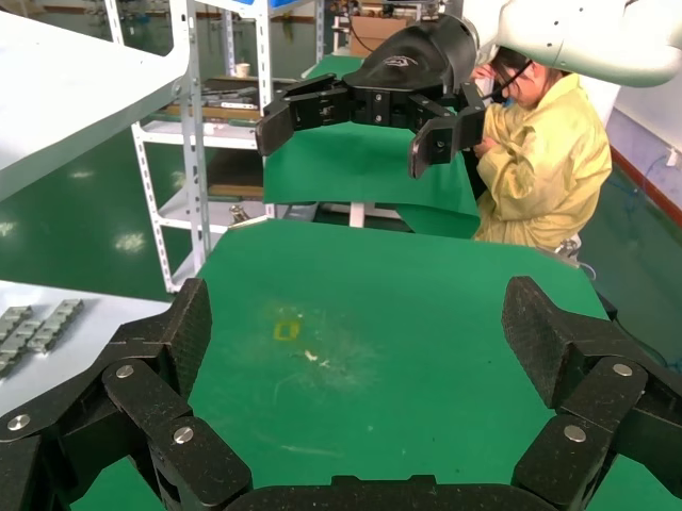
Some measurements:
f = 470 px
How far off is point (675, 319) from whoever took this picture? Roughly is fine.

2.3 m

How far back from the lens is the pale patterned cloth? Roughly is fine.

no pale patterned cloth in view

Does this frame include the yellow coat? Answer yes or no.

yes

